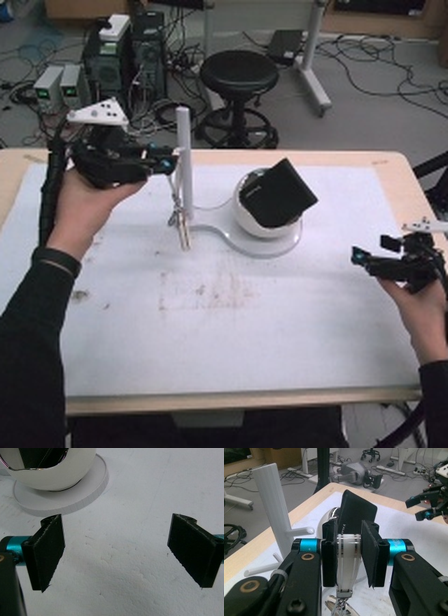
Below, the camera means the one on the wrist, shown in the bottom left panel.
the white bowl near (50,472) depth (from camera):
17.8 centimetres
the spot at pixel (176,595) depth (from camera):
15.1 centimetres
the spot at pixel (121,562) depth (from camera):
17.4 centimetres
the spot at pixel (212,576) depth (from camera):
7.9 centimetres
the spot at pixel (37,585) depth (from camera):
7.7 centimetres
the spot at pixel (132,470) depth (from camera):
27.1 centimetres
